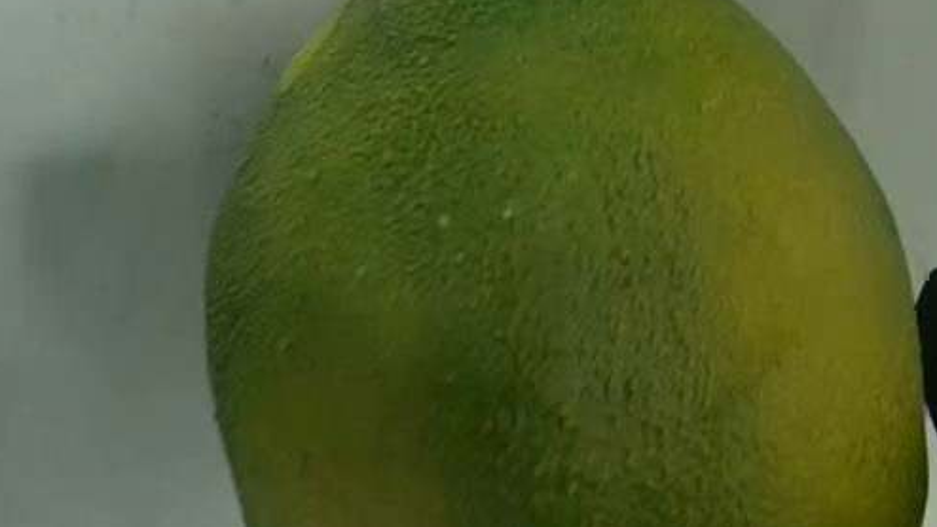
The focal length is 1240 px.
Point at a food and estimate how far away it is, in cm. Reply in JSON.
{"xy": [562, 366], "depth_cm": 8.6}
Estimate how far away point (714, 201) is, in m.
0.087
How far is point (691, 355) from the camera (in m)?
0.086
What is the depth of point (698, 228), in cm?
8.6
